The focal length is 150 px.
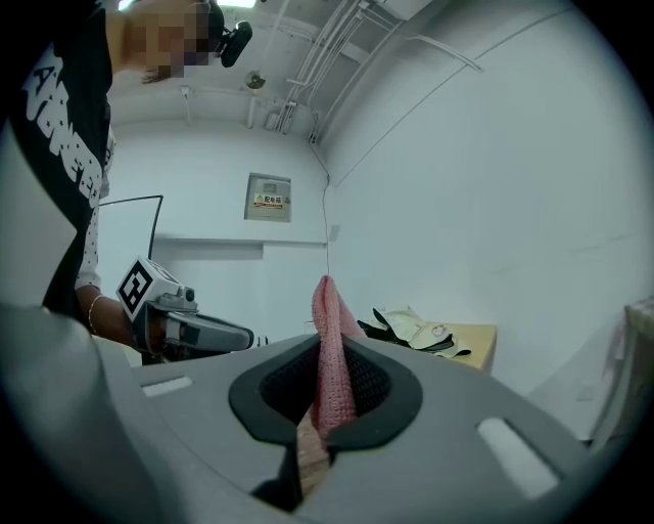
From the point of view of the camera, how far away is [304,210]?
160.1 centimetres

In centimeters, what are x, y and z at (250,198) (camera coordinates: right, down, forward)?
(-78.5, -61.5, 140.4)

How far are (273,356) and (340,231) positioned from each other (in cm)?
157.4

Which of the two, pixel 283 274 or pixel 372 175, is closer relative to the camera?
pixel 372 175

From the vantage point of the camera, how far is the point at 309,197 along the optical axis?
1662mm

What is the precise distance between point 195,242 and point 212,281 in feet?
1.302

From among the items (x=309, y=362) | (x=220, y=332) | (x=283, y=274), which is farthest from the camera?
(x=283, y=274)

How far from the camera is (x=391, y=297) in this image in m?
1.022

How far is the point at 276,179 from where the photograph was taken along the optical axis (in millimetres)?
1571

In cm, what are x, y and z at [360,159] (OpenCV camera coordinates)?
(29.9, -94.8, 130.5)

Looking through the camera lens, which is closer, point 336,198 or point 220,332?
point 220,332

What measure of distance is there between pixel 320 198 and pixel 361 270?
0.979 metres

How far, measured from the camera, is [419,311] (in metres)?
0.828

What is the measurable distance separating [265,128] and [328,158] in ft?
3.127

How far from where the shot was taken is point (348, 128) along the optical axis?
1429 millimetres

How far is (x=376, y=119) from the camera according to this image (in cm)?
106.5

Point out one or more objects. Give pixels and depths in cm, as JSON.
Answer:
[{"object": "cloth", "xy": [329, 357], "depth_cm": 8.1}, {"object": "umbrella", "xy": [420, 334], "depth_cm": 50.2}]

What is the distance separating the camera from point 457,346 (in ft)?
1.234
